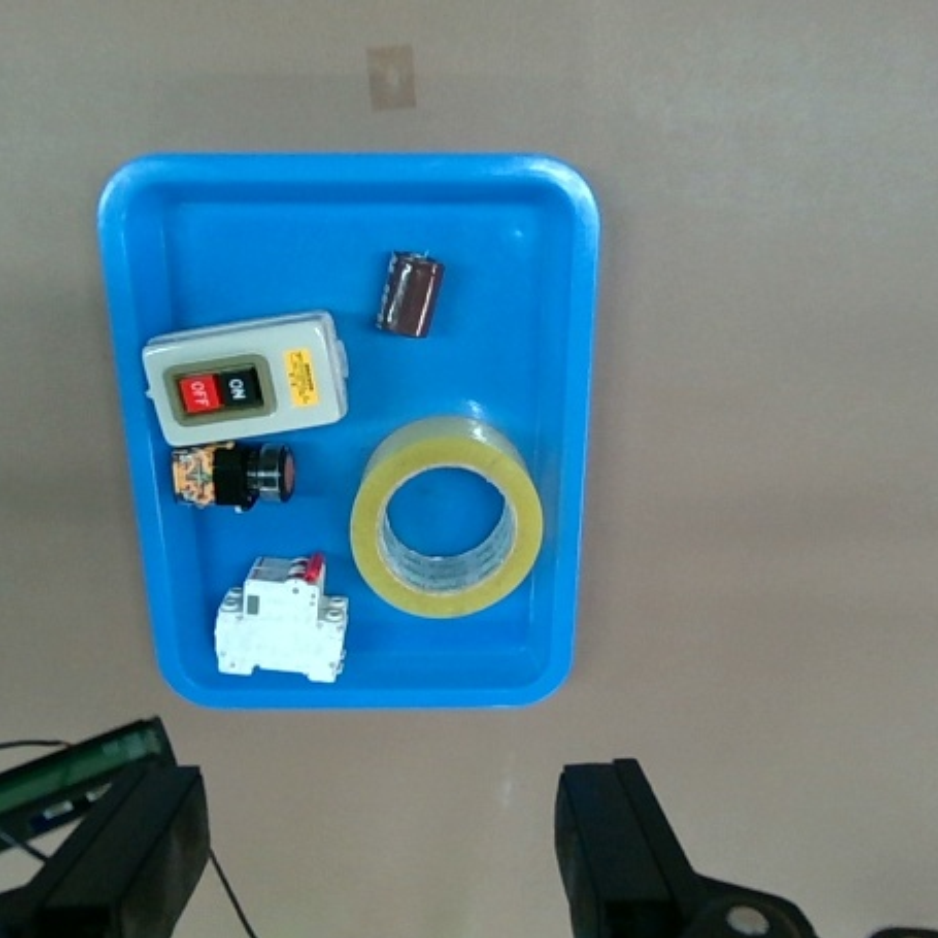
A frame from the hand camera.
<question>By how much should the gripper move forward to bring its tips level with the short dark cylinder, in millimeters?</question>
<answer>285</answer>
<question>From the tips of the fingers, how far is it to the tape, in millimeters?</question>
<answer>348</answer>
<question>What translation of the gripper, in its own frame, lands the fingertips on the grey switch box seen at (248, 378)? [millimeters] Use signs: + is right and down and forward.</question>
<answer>[-87, -105, 265]</answer>
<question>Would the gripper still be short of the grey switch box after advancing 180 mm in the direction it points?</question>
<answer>Yes</answer>
